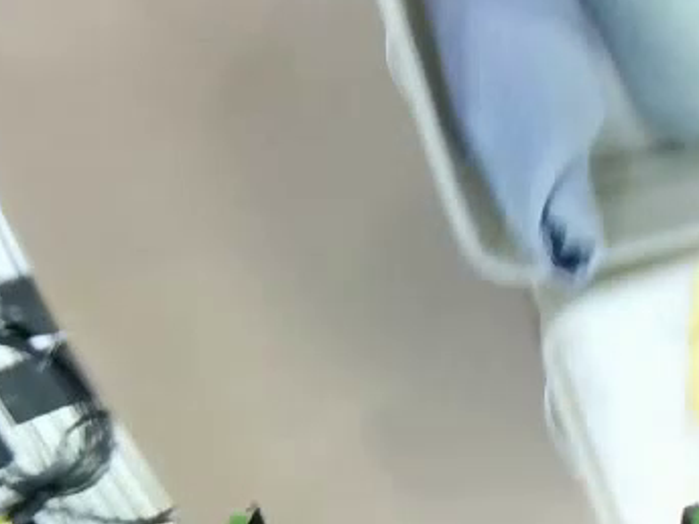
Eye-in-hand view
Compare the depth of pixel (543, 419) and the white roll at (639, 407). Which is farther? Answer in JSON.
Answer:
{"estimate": "pixel (543, 419)"}
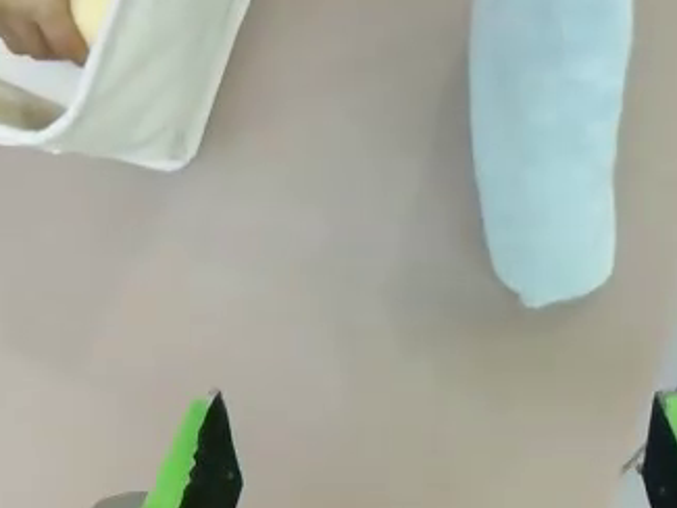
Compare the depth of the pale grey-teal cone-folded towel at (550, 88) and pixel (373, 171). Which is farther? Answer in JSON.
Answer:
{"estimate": "pixel (373, 171)"}
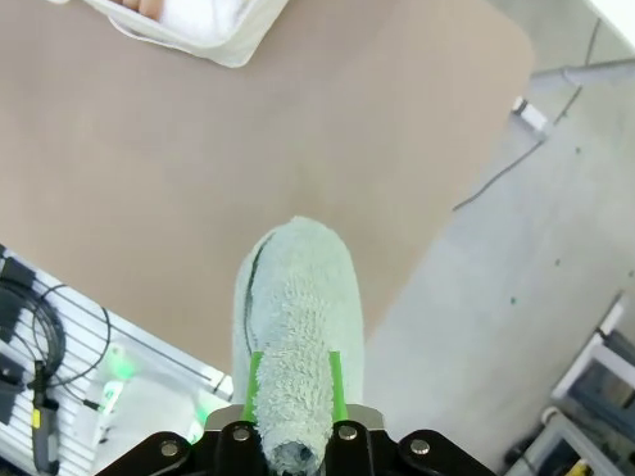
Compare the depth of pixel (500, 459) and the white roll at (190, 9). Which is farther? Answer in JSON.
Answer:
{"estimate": "pixel (500, 459)"}
